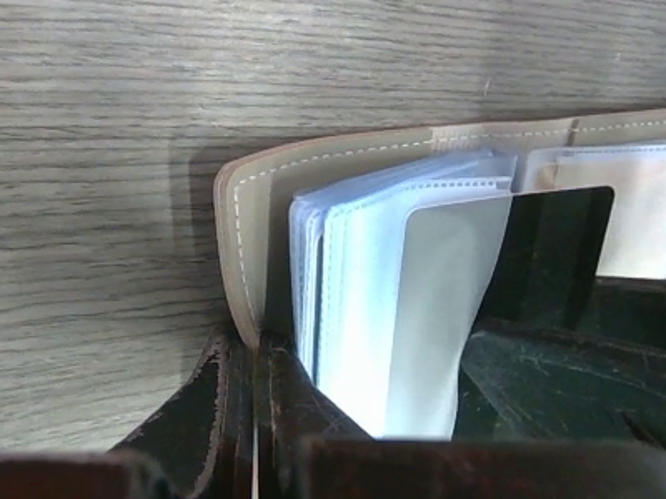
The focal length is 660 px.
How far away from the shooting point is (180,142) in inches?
4.91

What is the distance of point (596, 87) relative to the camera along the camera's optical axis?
0.582ft

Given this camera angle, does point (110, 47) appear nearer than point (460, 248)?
Yes

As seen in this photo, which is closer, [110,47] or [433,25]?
[110,47]

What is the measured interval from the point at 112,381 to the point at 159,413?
1.99 inches

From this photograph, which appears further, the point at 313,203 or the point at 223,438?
the point at 313,203

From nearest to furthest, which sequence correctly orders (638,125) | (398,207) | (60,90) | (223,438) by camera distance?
(223,438) → (60,90) → (398,207) → (638,125)

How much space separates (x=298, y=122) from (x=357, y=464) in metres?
0.109

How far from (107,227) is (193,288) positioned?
2.4 centimetres

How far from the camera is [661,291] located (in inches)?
6.31

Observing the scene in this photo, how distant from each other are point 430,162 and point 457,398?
0.193ft

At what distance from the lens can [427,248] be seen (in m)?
0.143

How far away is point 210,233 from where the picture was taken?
0.136m

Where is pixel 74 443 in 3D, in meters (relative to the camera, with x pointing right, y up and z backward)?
(-0.058, -0.043, -0.139)

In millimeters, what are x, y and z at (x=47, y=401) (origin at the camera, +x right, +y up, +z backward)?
(-60, -32, -132)

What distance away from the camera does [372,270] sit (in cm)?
13.4

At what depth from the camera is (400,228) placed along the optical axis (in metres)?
0.137

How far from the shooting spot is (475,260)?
151 millimetres

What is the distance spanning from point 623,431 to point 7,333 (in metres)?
0.125

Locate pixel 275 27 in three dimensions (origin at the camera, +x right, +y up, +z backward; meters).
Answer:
(-0.011, 0.042, -0.126)

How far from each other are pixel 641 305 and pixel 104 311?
12.5 cm

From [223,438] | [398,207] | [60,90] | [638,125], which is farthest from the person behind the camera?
[638,125]

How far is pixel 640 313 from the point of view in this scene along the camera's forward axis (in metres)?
0.164
